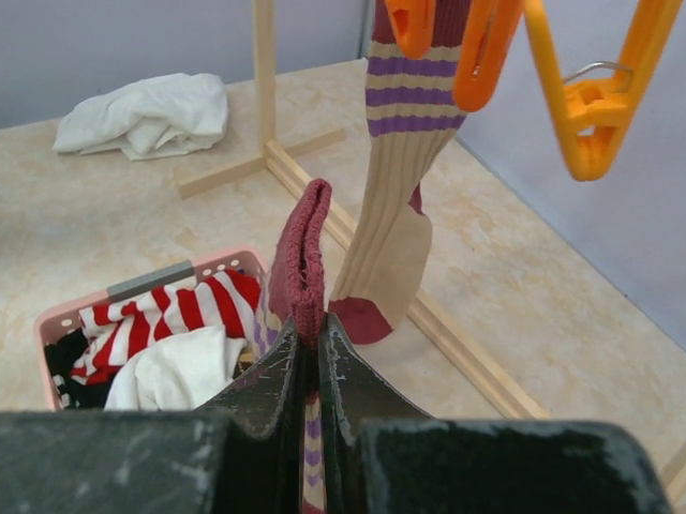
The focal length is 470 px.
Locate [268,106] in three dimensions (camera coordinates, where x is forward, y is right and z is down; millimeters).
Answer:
(606, -98, -197)

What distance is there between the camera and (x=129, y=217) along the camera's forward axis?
0.59 metres

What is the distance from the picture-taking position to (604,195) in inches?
23.81

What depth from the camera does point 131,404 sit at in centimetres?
34.8

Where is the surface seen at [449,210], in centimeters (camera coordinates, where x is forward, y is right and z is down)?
(66.2, 15.0, -6.6)

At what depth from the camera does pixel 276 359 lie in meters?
0.10

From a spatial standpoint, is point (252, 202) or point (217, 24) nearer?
point (252, 202)

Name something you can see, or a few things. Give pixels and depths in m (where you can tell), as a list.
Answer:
- basket [142, 284]: 0.423 m
- white cloth [147, 112]: 0.631 m
- held sock [302, 257]
- hanging sock [399, 193]

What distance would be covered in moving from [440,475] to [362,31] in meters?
1.01

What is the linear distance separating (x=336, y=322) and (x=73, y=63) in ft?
2.61

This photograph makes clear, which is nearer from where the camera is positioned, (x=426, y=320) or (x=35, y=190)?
(x=426, y=320)

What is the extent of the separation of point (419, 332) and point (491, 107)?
15.91 inches

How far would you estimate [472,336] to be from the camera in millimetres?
528

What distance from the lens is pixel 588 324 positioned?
0.56 metres

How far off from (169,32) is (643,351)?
0.82 m

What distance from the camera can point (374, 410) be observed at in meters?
0.08

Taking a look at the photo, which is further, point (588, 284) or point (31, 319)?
point (588, 284)

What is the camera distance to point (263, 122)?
622mm
